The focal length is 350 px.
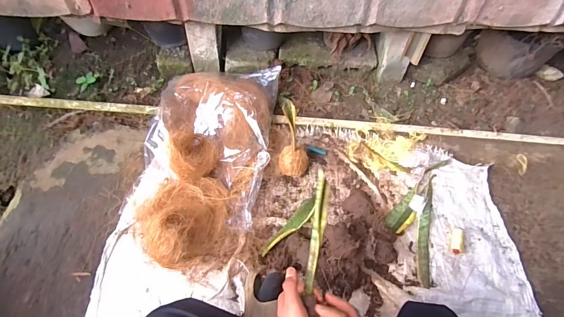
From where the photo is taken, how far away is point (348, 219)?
0.809m

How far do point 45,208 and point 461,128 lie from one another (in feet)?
3.561

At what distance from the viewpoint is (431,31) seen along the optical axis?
0.804 metres

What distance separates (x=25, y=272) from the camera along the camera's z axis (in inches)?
28.40

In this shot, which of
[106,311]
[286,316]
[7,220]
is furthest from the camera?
[7,220]

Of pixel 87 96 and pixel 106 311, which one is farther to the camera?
pixel 87 96

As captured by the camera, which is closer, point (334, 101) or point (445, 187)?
point (445, 187)

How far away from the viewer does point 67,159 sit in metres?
0.874

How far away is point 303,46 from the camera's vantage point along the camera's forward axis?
1.043 m

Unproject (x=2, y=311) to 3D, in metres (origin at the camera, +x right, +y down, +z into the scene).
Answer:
(-0.546, 0.299, 0.677)

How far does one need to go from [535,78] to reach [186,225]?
1133 mm

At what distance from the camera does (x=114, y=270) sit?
73.5 centimetres

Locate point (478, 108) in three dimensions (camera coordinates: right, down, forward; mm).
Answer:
(587, -151, 1033)

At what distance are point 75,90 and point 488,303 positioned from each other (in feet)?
3.899

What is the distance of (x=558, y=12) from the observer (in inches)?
29.14

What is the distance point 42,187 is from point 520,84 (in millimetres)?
1355

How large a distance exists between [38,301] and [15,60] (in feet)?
2.239

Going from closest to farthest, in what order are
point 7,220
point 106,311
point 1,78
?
1. point 106,311
2. point 7,220
3. point 1,78

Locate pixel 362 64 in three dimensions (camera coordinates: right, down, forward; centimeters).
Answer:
(24.1, -28.4, 103.9)

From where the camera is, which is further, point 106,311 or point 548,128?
point 548,128

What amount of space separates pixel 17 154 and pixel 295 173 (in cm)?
70.4

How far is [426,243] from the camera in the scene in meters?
0.803

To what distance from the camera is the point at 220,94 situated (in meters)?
0.874
